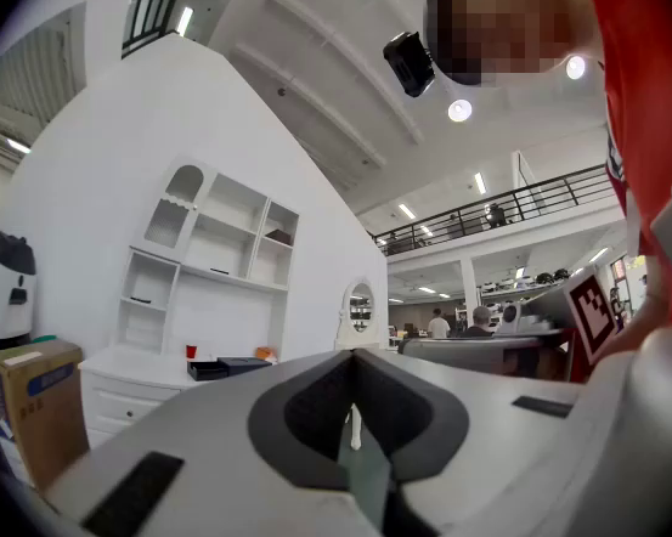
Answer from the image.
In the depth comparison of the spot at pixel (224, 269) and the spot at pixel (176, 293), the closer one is the spot at pixel (176, 293).
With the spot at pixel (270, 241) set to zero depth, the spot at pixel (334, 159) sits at 11.6 feet.
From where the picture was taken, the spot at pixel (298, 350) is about 4.5 feet away.
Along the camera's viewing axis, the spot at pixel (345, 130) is 12.4 feet out.
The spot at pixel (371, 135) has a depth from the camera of 13.1 feet.
